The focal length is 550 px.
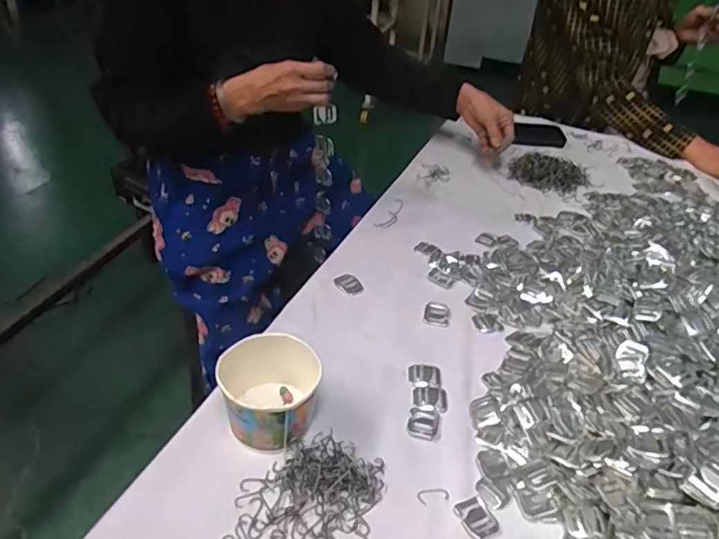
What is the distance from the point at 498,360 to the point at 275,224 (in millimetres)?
521

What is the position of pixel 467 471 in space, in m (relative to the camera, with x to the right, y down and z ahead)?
(0.101, 0.190, 0.521)

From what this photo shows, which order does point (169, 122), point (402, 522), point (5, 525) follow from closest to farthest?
point (402, 522)
point (169, 122)
point (5, 525)

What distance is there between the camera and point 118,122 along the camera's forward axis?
2.694 feet

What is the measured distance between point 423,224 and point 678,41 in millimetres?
786

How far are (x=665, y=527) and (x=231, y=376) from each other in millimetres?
398

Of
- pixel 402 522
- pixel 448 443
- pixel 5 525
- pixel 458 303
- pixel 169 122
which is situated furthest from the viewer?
pixel 5 525

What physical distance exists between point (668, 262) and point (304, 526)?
55.5 centimetres

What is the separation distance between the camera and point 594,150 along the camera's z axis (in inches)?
43.44

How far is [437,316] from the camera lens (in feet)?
2.26

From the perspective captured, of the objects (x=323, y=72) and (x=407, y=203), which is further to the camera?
(x=407, y=203)

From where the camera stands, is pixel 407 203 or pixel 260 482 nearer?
pixel 260 482

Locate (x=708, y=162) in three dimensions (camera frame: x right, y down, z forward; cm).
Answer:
(65.8, -20.1, 104.7)

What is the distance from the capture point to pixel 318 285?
728 mm

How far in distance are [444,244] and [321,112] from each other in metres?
0.27

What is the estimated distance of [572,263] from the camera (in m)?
0.77

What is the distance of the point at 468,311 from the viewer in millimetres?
700

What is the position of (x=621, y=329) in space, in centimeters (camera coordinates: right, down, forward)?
(30.6, 7.0, 64.7)

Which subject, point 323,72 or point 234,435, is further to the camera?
point 323,72

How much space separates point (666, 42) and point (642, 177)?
1.222 feet

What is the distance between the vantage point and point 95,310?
6.129 feet

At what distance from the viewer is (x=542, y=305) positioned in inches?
27.95

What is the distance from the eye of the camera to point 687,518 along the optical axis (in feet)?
1.50
